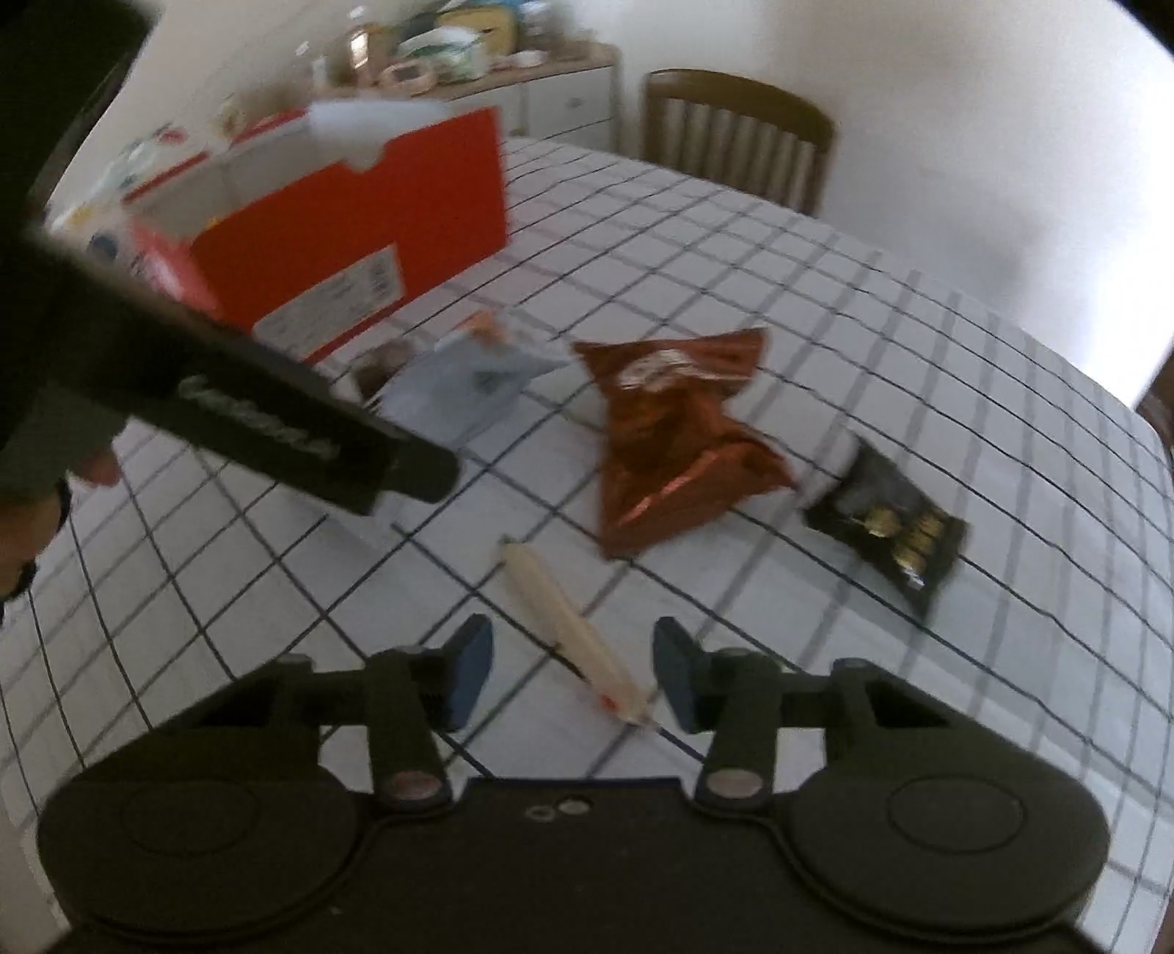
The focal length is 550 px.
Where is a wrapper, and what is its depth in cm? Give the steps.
Location: (682, 461)
Edge pixels: (675, 340), (698, 525)
Span in the image = √((698 - 675)² + (525 - 340)²) = 186 px
Actual span ≈ 7.2 cm
Depth = focal length · actual span / span in the image = 550 · 7.2 / 186 = 21.3 cm
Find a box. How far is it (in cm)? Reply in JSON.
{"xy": [340, 210], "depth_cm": 23.7}
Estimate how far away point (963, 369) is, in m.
0.280
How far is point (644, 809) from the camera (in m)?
0.053
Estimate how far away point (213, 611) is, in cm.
18.9
